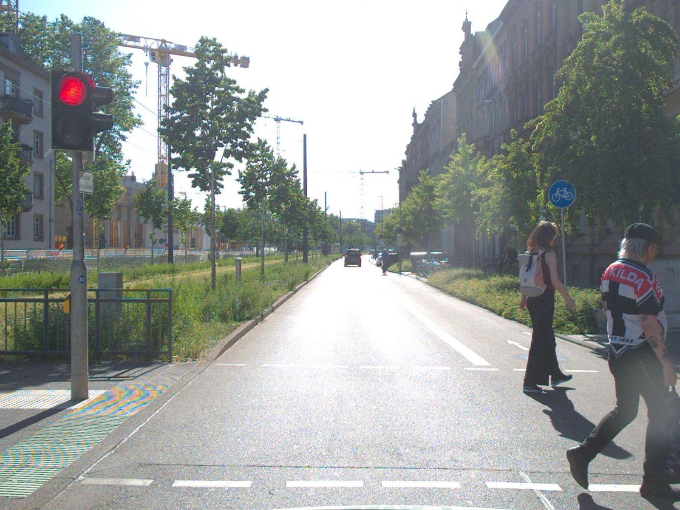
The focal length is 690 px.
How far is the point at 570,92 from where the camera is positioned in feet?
51.0

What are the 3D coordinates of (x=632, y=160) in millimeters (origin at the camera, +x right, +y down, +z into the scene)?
(6257, -1937, 14476)

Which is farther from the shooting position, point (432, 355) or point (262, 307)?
point (262, 307)

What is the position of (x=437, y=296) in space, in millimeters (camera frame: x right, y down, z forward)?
(3737, 1516, 26047)

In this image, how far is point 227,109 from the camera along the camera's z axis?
16095 mm

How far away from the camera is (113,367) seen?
29.6ft

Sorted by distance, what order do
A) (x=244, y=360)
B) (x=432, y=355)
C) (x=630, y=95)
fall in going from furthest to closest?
1. (x=630, y=95)
2. (x=432, y=355)
3. (x=244, y=360)

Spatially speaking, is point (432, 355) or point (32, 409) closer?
point (32, 409)

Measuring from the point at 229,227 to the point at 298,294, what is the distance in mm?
52249

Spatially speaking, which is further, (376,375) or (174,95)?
(174,95)

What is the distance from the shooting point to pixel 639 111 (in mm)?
15632

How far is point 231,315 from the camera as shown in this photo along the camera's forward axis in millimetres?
12903

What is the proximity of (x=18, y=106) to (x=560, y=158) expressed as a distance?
45704mm

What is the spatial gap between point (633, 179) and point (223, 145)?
9.43 metres

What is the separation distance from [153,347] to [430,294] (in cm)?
1894

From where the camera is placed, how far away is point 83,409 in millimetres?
6688

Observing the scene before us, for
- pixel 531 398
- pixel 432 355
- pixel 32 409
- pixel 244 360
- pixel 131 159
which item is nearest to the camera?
pixel 32 409

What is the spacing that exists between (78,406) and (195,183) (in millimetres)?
10437

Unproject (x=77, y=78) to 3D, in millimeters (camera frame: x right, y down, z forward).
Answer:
(-2561, -1644, 6782)

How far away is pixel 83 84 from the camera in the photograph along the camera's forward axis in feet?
22.6

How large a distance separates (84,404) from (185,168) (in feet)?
32.9

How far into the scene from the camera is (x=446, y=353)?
10742mm

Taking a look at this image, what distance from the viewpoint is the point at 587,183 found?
1480cm
